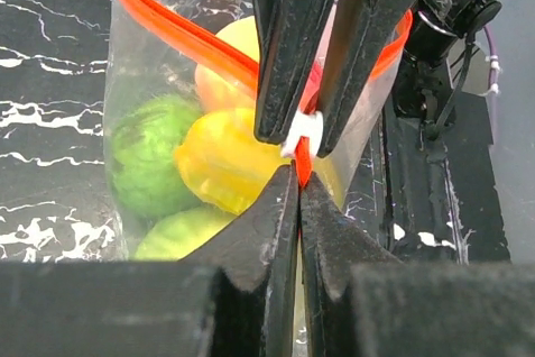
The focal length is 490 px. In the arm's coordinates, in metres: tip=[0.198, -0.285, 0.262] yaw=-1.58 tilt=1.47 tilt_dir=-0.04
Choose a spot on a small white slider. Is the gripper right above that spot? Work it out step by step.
Small white slider: at (301, 143)
Spot straight below the gripper: (196, 334)
Offset right in the image: about -0.004 m
Offset up in the image: about 0.005 m
Image right, in the arm's axes = (cos(yaw), sin(yaw)) = (cos(-1.58), sin(-1.58)) = (-0.009, -1.000)
Image up, in the arm's axes = (-sin(yaw), cos(yaw)) = (1.000, -0.009)
Move = offset right * image right + offset up * image up = -0.004 * (-0.009, -1.000) + 0.005 * (1.000, -0.009) = (0.005, 0.004) m
Target = tip + move = (0.198, -0.285) + (0.005, 0.004) = (0.203, -0.281) m
Length of the move = sqrt(0.005^2 + 0.004^2) = 0.006 m
Lined up (within 0.02 m)? 0.006 < 0.02, so yes
